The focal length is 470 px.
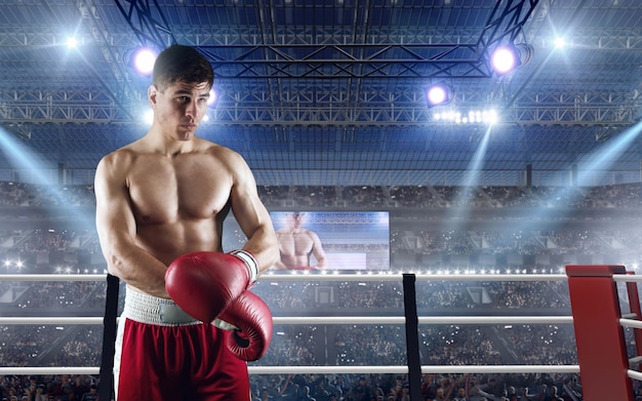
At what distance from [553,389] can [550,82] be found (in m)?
6.34

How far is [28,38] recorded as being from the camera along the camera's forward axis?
28.0 ft

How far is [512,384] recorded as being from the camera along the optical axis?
7715 mm

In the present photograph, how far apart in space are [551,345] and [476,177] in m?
6.04

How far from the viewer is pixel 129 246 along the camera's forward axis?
1109mm

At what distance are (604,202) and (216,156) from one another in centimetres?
1604

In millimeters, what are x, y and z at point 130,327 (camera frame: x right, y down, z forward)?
(-508, 339, 1255)

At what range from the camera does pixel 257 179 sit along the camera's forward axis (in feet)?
52.9

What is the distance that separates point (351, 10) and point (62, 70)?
5.93 metres

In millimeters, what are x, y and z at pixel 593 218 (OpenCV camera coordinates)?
(7991, 542, 13797)

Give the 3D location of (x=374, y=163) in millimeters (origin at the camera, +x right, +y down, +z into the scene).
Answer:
(1657, -1136, 14469)

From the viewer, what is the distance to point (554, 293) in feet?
46.2

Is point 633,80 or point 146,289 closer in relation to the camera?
point 146,289

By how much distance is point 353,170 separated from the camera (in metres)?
15.3

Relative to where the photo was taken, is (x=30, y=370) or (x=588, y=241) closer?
(x=30, y=370)

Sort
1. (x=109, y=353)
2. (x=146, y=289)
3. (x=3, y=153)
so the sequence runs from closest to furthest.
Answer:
(x=146, y=289) < (x=109, y=353) < (x=3, y=153)

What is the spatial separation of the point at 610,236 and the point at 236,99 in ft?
38.4

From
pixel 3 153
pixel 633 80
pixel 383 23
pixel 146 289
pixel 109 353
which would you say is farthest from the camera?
pixel 3 153

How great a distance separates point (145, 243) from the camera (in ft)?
4.00

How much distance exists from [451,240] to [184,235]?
1342 cm

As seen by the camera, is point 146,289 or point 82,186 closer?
point 146,289

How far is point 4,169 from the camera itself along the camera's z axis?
15422mm

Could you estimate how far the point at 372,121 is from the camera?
33.5 feet
